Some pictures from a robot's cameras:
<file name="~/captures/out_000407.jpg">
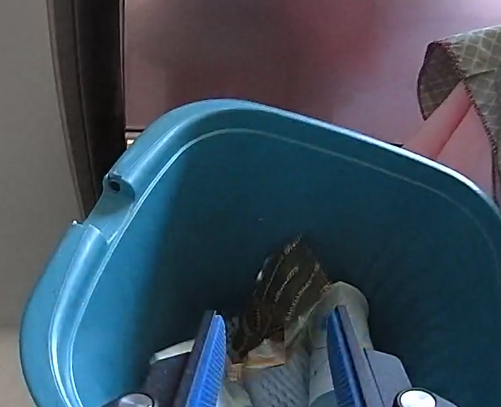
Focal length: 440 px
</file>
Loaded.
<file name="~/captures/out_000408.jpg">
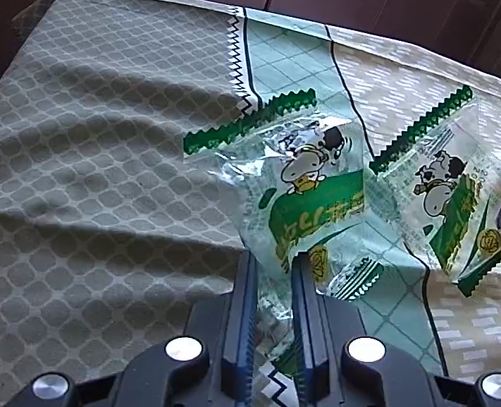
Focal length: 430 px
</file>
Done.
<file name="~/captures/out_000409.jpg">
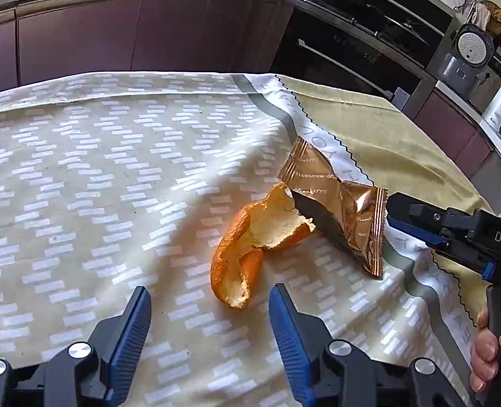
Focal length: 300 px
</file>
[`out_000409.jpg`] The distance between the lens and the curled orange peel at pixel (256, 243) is 175 mm.
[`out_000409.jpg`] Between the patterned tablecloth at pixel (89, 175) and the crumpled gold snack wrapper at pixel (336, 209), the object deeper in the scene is the crumpled gold snack wrapper.
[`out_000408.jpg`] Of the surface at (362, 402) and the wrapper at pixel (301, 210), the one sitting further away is the wrapper at pixel (301, 210).
